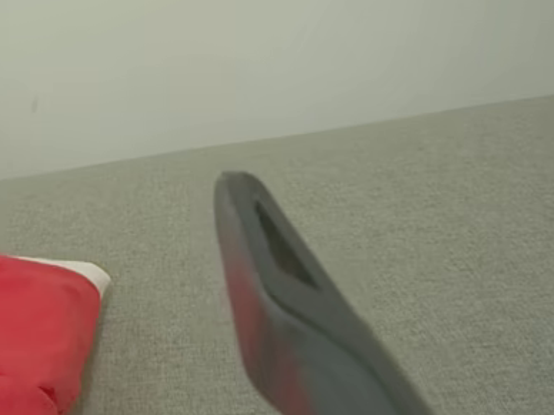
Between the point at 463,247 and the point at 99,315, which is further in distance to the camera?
the point at 463,247

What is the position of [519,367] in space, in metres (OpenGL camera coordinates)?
(0.085, -0.057, -0.282)

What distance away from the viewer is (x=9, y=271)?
282mm

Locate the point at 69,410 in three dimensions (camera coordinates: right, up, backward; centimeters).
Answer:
(-7.9, -7.9, -26.5)

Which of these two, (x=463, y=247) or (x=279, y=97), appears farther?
(x=279, y=97)

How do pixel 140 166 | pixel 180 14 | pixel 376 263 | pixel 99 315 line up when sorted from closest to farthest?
1. pixel 99 315
2. pixel 376 263
3. pixel 140 166
4. pixel 180 14

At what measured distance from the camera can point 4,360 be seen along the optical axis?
23.8cm

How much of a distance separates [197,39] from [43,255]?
0.993 ft

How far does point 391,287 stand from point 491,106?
24.8cm

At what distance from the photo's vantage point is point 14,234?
385 mm

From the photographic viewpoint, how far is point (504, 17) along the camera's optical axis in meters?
0.63

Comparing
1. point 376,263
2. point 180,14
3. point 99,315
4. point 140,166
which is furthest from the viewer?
point 180,14

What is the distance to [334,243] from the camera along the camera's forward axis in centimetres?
35.4

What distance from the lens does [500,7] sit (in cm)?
62.8

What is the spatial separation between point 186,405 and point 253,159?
0.720 feet

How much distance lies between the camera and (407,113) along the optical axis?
25.95 inches

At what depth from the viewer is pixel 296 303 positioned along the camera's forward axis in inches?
3.51

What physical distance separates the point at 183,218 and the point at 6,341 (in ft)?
0.49

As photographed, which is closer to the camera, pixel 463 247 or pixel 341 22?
pixel 463 247

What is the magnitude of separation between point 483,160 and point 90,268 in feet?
0.76

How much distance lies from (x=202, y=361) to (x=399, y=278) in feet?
0.32

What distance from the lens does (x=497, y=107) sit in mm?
523

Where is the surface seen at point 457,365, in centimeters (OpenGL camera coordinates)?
(6.4, -5.8, -28.2)
